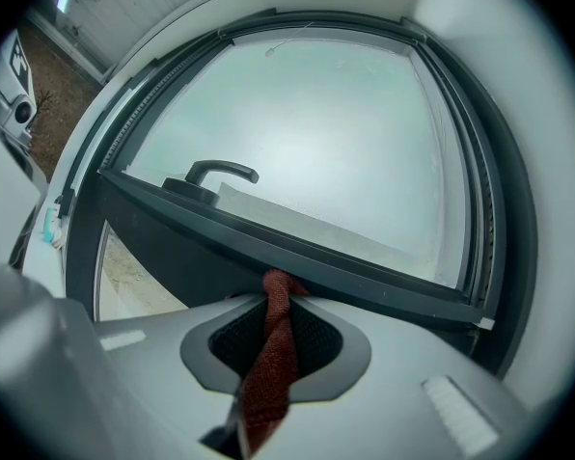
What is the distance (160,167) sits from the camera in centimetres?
25.7

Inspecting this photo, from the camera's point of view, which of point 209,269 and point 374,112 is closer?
point 209,269

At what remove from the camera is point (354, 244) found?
0.582 ft

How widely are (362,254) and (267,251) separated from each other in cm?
13.0

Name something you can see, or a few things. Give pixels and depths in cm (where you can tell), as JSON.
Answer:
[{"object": "black handle", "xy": [199, 172], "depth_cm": 18.9}, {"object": "red cloth", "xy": [267, 377]}]

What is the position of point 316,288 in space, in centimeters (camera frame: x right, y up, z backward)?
(2.1, -4.2, -9.9)

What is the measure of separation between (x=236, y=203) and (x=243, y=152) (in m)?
0.094

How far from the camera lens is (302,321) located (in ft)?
0.275

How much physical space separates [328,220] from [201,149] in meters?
0.275

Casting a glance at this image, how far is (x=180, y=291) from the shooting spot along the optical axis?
0.412 ft

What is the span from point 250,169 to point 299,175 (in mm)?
76

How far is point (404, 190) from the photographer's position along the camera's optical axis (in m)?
0.180

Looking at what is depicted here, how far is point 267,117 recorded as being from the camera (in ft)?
0.756

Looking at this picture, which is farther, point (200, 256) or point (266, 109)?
point (266, 109)

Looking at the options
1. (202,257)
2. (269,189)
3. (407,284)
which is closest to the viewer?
(407,284)

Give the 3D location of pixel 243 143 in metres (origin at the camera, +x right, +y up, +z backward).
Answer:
(-0.076, 0.153, -0.226)

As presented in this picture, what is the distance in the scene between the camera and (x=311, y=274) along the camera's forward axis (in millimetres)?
97

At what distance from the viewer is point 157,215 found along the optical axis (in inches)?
5.47
